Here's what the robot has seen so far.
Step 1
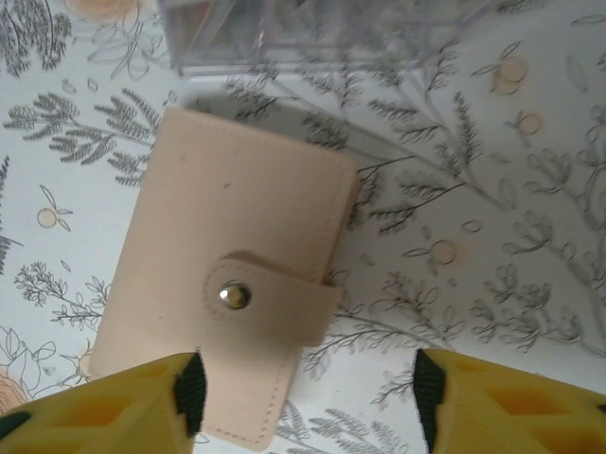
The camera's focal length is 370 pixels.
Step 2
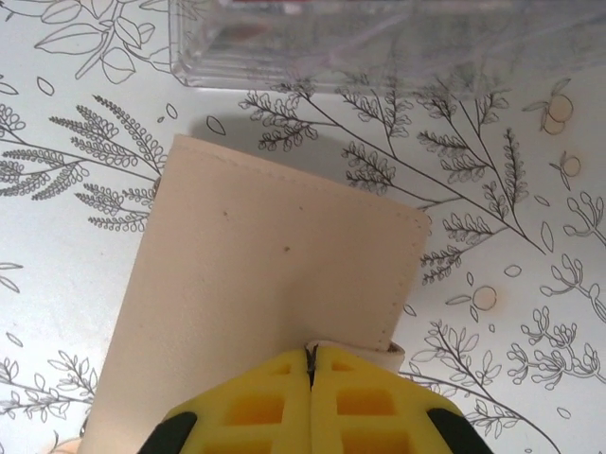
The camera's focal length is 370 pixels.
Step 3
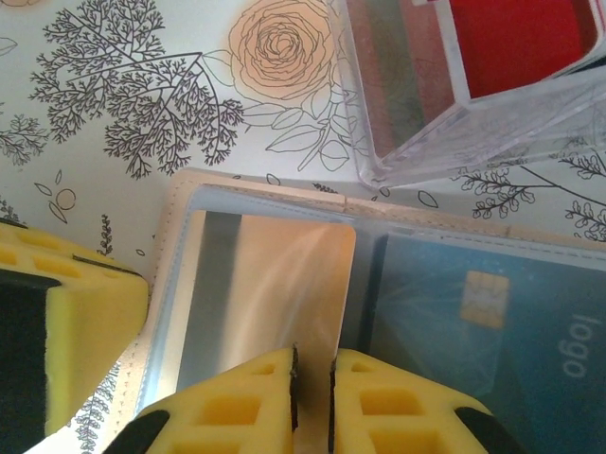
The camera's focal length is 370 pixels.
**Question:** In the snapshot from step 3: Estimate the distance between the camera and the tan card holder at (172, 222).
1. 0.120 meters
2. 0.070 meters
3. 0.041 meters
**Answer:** 1

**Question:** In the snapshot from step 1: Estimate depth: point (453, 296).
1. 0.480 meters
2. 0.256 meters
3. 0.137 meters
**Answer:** 3

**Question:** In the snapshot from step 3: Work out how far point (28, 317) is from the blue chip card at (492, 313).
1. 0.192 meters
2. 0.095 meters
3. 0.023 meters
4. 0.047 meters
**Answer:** 2

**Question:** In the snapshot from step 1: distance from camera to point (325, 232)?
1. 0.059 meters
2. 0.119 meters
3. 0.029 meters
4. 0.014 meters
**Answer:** 2

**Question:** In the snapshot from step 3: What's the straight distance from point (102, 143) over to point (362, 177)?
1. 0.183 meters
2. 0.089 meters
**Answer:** 2

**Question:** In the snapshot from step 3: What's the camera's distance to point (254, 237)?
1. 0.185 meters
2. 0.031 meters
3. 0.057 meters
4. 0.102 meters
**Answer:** 4

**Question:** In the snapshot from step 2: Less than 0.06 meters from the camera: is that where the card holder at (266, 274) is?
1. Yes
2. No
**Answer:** 2

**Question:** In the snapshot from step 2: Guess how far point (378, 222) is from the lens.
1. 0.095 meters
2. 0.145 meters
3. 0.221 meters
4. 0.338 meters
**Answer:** 1

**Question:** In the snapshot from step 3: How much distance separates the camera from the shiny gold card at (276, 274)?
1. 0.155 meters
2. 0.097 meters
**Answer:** 2

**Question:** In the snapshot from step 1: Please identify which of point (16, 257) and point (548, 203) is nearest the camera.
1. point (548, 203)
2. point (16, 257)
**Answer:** 1

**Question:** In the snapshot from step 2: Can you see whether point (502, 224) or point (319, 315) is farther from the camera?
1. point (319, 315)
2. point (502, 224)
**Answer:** 2

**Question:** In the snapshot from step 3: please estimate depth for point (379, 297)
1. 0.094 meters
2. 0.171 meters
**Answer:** 1

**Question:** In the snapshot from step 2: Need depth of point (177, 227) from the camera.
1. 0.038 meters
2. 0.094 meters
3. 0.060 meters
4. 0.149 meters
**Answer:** 2

